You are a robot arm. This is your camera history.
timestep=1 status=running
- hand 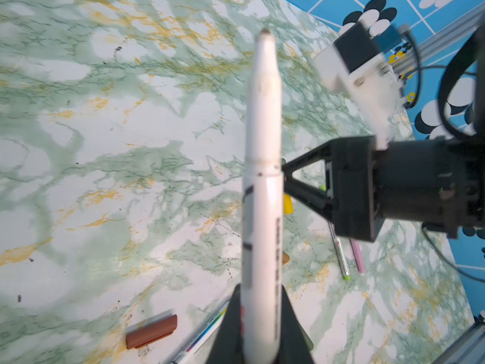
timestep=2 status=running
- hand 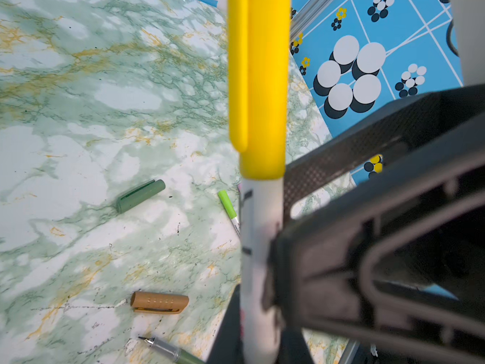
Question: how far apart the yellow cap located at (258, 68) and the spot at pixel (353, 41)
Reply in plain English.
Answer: Around 0.788 metres, point to point.

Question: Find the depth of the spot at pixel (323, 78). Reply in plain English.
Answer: Depth: 0.742 metres.

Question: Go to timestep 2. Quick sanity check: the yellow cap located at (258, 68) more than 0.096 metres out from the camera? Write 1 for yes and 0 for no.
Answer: 0

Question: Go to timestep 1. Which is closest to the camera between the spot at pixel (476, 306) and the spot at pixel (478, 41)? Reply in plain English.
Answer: The spot at pixel (478, 41), I think.

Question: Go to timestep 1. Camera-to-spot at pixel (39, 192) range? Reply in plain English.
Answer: 0.220 metres.

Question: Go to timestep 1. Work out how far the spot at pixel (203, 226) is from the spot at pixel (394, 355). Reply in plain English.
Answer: roughly 0.371 metres

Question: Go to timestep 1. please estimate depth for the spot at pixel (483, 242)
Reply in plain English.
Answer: Its depth is about 0.602 metres.

